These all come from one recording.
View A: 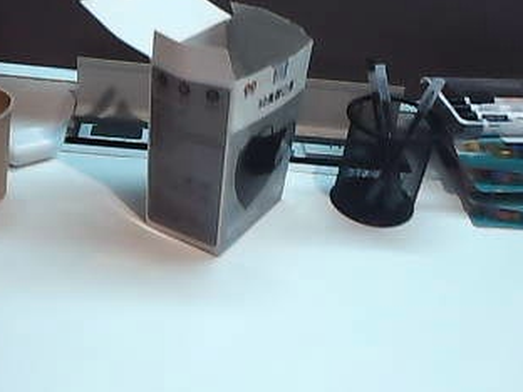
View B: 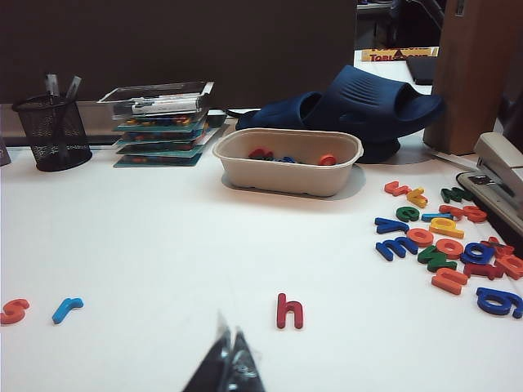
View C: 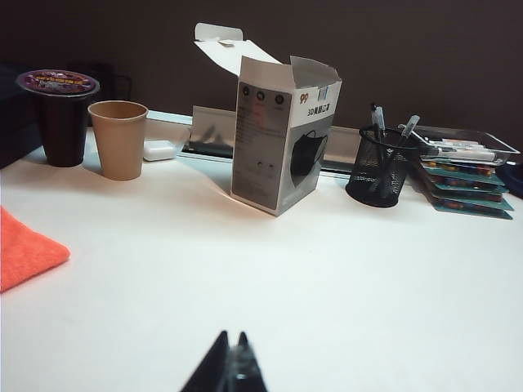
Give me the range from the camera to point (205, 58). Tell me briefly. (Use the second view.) Roughly 26.8 in from the viewpoint.
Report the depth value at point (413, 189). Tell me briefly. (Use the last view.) Estimated at 24.9 in.
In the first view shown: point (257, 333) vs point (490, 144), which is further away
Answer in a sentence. Point (490, 144) is the farther one.
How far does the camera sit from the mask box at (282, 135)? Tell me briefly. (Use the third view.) Close to 17.4 in.
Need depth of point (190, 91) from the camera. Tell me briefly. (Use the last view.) Somewhere near 28.3 in.
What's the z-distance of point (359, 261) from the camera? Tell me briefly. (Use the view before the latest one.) 13.7 in from the camera.
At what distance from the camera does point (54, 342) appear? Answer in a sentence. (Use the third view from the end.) The depth is 22.0 in.
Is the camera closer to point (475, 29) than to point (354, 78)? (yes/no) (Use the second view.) Yes.
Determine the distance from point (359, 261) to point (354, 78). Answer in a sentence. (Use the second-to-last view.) I get 11.1 in.
